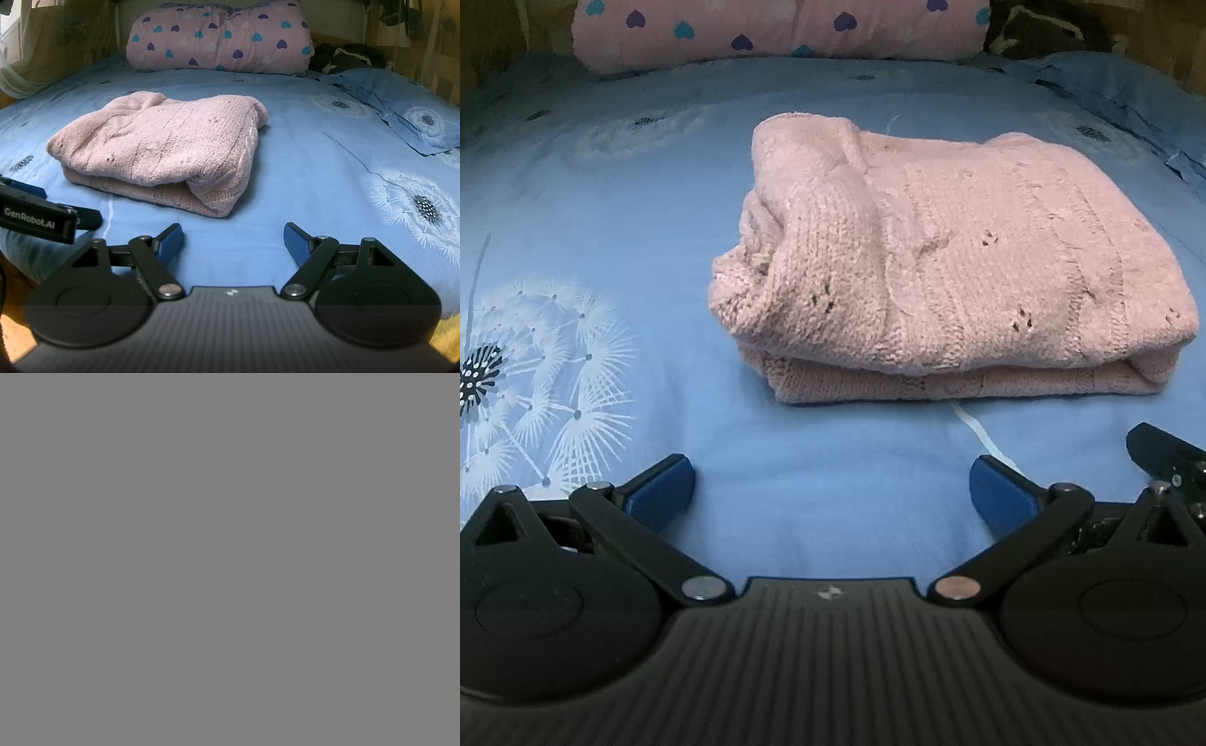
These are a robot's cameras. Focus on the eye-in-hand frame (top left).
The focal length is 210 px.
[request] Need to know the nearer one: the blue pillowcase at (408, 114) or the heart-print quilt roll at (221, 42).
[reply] Pretty sure it's the blue pillowcase.
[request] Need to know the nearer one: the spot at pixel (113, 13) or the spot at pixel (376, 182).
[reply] Pretty sure it's the spot at pixel (376, 182).
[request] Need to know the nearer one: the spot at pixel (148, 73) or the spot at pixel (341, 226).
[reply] Pretty sure it's the spot at pixel (341, 226).
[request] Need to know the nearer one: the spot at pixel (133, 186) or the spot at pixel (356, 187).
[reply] Pretty sure it's the spot at pixel (133, 186).
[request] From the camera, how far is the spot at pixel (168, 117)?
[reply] The camera is 7.7 inches from the spot at pixel (168, 117).
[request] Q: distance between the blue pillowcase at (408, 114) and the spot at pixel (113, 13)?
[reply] Estimated: 75.3 inches.
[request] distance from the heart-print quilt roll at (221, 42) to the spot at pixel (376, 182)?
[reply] roughly 31.3 inches
